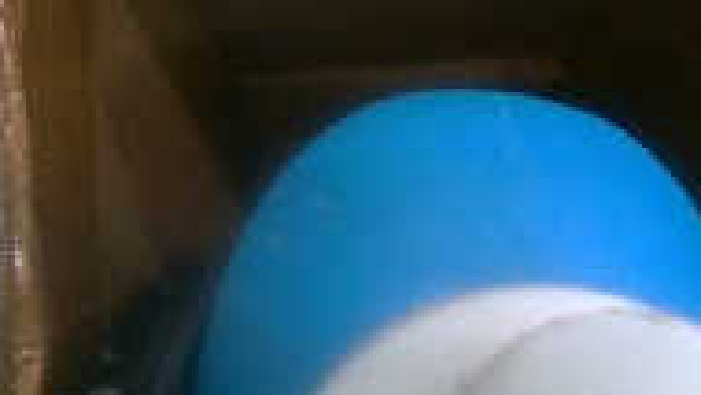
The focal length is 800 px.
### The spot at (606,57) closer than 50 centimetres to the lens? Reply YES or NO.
YES

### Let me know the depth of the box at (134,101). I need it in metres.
Depth: 0.105 metres.

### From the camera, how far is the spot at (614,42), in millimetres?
Close to 183 millimetres.

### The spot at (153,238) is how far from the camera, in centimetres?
The camera is 11.2 centimetres from the spot at (153,238).

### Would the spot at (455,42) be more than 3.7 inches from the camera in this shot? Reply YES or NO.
YES

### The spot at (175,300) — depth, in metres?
0.090 metres from the camera.

